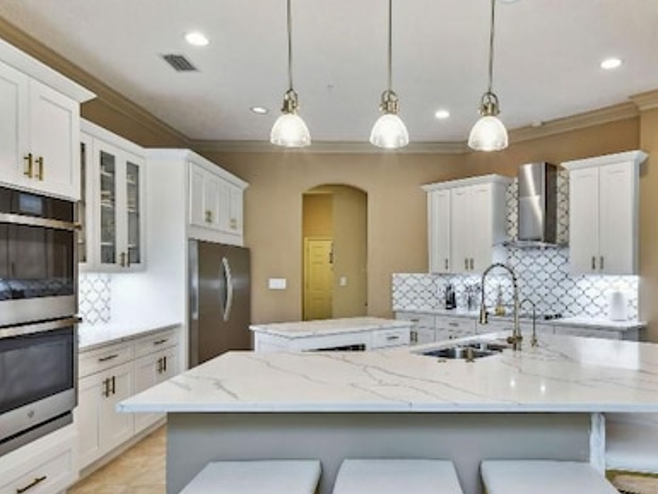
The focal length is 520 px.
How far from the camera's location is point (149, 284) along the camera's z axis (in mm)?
4856

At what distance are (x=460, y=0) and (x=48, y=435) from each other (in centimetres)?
327

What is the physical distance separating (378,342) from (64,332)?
7.39 feet

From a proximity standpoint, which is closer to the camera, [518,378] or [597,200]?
[518,378]

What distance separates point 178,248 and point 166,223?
0.25 meters

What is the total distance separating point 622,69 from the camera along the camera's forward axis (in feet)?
12.3

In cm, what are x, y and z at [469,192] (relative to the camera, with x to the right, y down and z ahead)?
(157, -60, 561)

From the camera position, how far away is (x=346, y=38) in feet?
11.6

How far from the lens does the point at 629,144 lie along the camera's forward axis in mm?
4582

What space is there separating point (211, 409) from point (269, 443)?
15.7 inches

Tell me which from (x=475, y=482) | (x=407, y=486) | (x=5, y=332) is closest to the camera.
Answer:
(x=407, y=486)

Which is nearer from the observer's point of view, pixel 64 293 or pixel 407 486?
pixel 407 486

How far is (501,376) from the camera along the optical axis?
205 cm

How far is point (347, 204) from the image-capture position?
310 inches

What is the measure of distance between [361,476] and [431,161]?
4962 mm

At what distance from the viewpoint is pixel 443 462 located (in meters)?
1.87

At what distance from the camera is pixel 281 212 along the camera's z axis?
6434 millimetres

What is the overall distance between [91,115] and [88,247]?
1208mm

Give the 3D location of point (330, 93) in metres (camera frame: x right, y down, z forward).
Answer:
(0.05, -1.33, 4.63)

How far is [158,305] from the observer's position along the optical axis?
482 cm

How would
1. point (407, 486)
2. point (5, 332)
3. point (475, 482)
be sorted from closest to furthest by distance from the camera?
point (407, 486) → point (475, 482) → point (5, 332)

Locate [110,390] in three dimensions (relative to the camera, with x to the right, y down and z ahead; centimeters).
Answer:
(-143, 97, 370)
